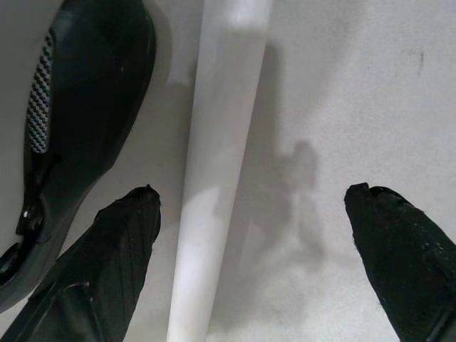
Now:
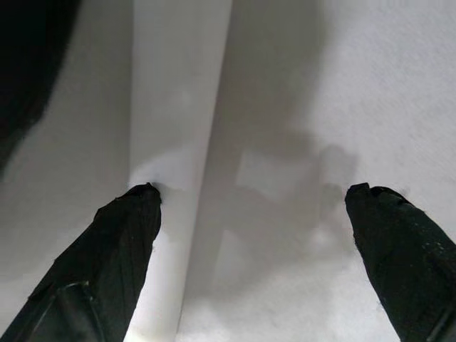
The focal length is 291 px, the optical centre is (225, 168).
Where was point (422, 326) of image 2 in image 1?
on the gripper
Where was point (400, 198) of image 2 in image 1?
on the gripper
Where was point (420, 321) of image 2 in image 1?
on the gripper
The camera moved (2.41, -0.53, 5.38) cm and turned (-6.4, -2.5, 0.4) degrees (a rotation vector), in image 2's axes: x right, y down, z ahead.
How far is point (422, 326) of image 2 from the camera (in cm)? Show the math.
In image 1: it moves with the camera, so can't triangulate
Estimated depth ≈ 6.6 cm
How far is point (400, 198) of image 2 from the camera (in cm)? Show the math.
In image 1: it moves with the camera, so can't triangulate
Estimated depth ≈ 8.5 cm
